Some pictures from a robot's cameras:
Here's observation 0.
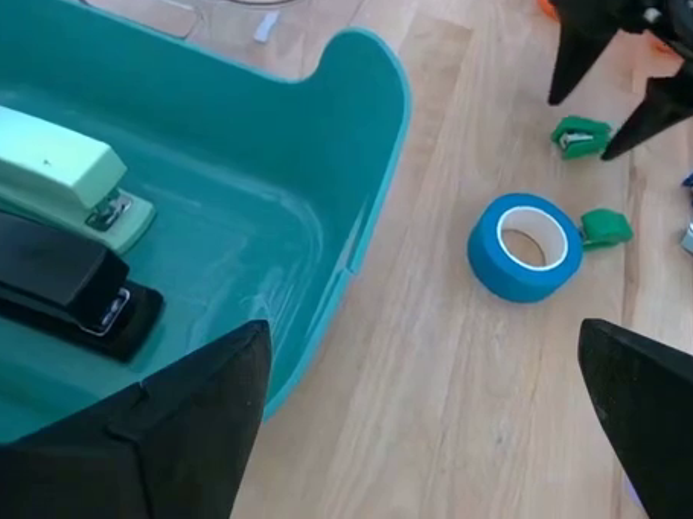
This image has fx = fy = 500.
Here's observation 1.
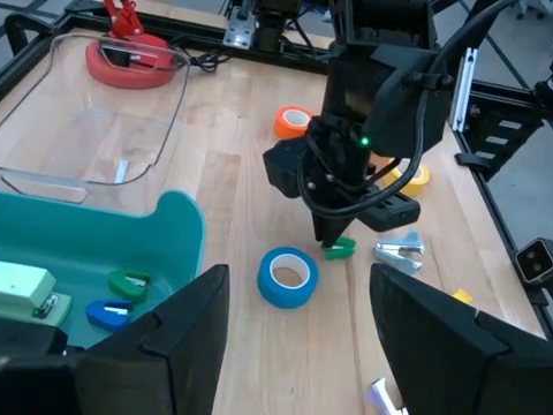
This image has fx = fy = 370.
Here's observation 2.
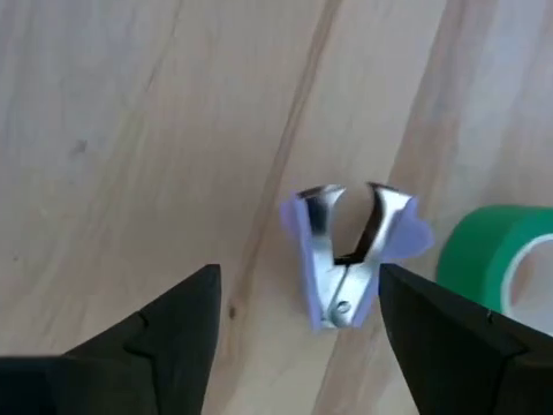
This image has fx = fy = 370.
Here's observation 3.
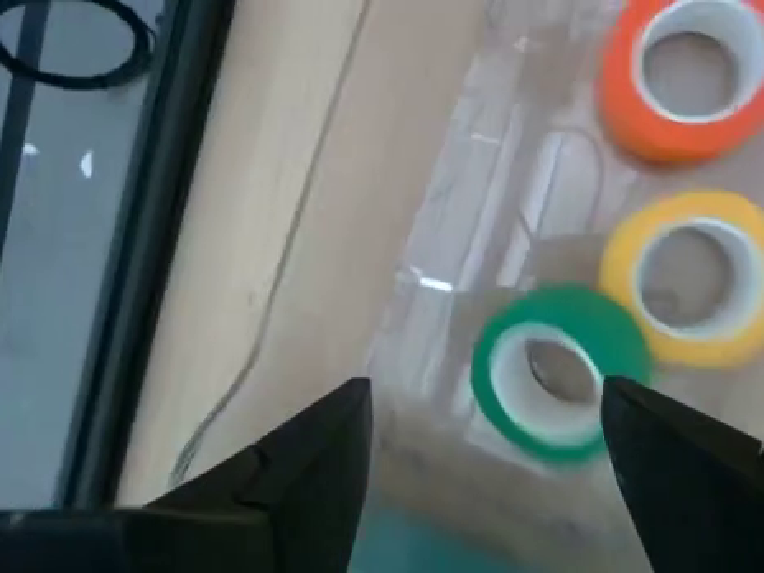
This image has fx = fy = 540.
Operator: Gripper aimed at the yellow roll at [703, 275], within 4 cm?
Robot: no
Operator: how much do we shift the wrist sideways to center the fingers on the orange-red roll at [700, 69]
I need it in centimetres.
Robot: right 8.9 cm
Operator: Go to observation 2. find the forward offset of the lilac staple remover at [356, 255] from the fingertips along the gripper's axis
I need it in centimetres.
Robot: 2.0 cm
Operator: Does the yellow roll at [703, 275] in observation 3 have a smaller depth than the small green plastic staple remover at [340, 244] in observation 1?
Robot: yes
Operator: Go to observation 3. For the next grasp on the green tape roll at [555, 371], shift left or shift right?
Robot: right
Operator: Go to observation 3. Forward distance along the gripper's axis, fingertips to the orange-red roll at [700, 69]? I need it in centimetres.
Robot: 12.0 cm
